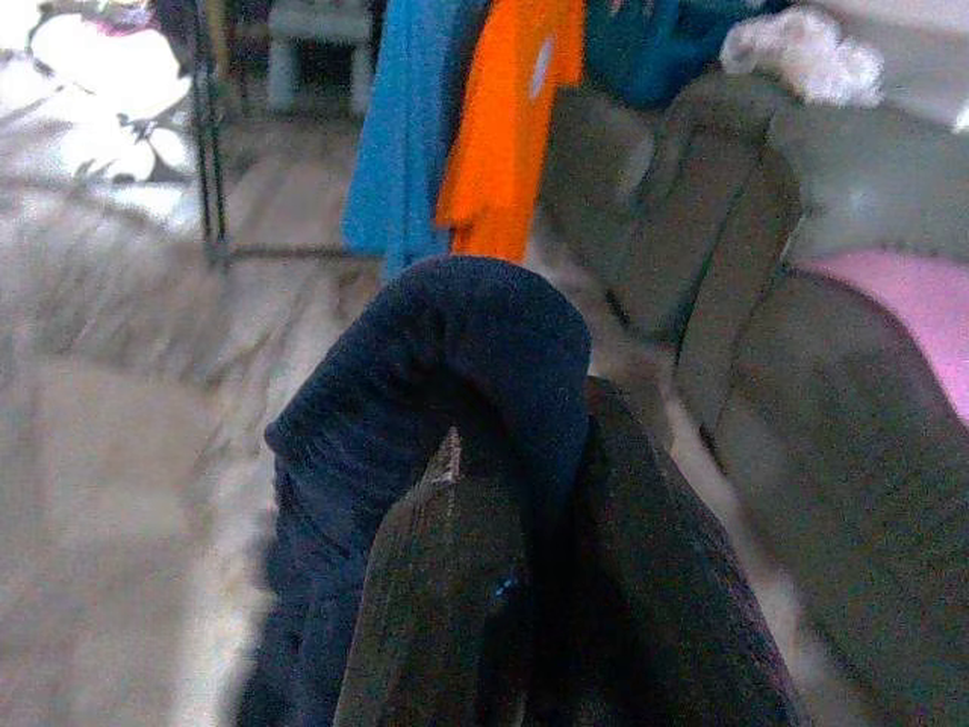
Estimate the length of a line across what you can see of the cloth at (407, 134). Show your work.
Actual span: about 10.0 cm
Edge pixels: (363, 127), (452, 141)
Apparent span = sqrt((452 - 363)^2 + (141 - 127)^2) = 90 px
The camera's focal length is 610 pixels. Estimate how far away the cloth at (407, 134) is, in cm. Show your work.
Depth = focal length * actual span / apparent span = 610 * 10.0 / 90 = 67.8 cm
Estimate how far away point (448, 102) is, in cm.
68.1
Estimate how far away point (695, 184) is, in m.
1.040
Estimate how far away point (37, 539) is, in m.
0.804
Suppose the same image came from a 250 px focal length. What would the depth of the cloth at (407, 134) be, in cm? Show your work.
Depth = focal length * actual span / apparent span = 250 * 10.0 / 90 = 27.8 cm
